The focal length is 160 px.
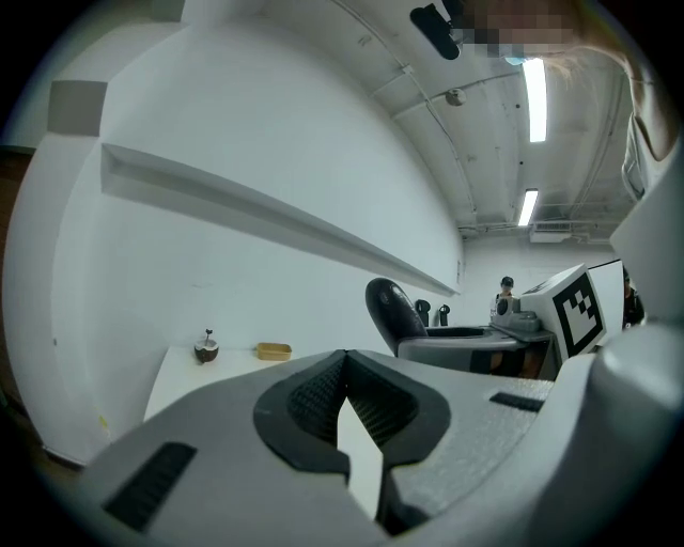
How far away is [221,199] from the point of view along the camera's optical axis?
2.066 feet

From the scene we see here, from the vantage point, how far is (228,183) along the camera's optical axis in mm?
553

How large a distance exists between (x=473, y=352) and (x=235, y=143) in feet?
3.11

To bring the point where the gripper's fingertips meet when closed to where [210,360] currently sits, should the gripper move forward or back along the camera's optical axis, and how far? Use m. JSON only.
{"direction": "forward", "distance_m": 0.388}

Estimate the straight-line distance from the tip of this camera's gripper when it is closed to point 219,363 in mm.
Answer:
737

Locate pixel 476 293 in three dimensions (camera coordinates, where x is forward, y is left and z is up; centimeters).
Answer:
(367.9, -360.8, -61.1)

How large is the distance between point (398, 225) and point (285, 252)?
104.0 cm

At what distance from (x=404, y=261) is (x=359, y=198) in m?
0.77

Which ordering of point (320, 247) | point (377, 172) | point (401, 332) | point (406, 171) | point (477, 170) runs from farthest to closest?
point (477, 170), point (406, 171), point (377, 172), point (320, 247), point (401, 332)

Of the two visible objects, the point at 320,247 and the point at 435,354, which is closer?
the point at 435,354

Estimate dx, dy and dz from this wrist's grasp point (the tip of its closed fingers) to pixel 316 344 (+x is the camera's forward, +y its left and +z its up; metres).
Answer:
(0.901, 0.188, -0.437)

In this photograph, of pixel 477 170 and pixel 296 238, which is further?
pixel 477 170

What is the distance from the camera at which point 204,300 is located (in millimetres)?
597

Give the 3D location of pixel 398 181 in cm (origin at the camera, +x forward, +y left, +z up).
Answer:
(145.7, -54.3, 90.5)

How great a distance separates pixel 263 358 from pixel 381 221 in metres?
1.19

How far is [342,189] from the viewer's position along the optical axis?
37.54 inches

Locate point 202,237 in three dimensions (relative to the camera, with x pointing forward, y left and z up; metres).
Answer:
(0.588, 0.642, 0.151)

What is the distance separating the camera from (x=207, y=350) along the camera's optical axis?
48.5cm

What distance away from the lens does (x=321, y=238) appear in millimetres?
1019

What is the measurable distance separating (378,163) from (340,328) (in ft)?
4.59

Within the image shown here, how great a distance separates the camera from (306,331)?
0.95 meters

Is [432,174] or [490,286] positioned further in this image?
[490,286]

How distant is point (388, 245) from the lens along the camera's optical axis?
1.30 m

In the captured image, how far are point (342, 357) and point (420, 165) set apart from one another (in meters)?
2.68

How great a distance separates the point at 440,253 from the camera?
93.43 inches

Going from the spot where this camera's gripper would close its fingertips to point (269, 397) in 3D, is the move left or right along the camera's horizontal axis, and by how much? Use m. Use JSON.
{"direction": "left", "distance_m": 0.037}

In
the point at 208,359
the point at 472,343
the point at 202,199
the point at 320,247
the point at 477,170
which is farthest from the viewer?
the point at 477,170
